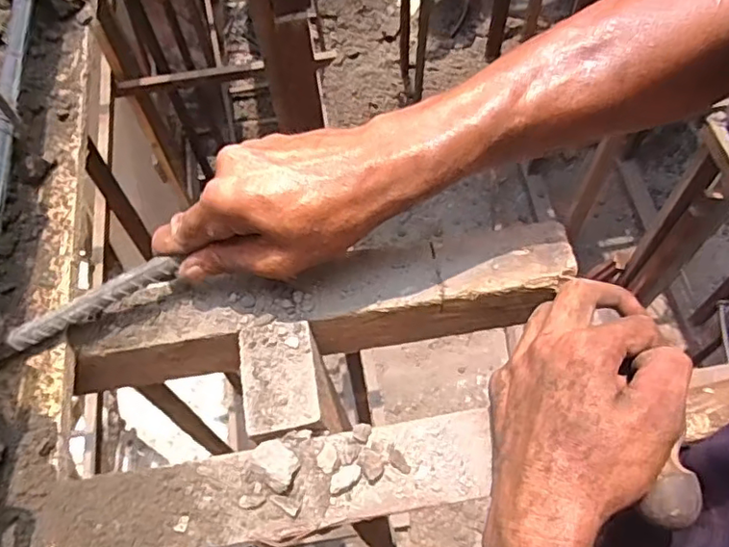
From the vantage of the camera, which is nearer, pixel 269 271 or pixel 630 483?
pixel 630 483

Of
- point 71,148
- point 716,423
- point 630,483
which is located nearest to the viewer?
point 630,483

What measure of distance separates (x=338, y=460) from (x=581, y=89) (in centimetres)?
24.8

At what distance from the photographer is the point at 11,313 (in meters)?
0.38

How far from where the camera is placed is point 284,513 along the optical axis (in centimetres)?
32.9

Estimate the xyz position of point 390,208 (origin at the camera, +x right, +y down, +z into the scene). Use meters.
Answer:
(0.015, -0.036, 0.334)

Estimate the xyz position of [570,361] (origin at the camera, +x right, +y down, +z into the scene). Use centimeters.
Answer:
(10.3, 4.4, 29.4)

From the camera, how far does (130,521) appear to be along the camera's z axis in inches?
12.76

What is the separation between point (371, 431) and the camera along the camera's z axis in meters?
0.35

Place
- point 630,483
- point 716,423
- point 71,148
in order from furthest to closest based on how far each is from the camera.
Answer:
1. point 71,148
2. point 716,423
3. point 630,483

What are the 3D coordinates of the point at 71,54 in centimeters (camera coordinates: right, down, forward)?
(-23.7, -17.7, 48.8)

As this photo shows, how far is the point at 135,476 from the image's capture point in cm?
33.4

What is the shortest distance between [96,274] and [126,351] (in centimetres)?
140.3

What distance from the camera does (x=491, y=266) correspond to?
39.5 cm

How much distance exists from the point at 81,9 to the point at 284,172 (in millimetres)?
314

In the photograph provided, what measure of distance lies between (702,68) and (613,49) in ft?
0.17

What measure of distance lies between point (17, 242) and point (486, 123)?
0.32 m

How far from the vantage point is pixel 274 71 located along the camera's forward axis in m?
0.86

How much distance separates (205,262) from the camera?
359 mm

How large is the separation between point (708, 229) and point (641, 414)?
94.27 inches

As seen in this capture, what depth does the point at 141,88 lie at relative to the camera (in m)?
2.06

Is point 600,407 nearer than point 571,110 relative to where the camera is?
Yes
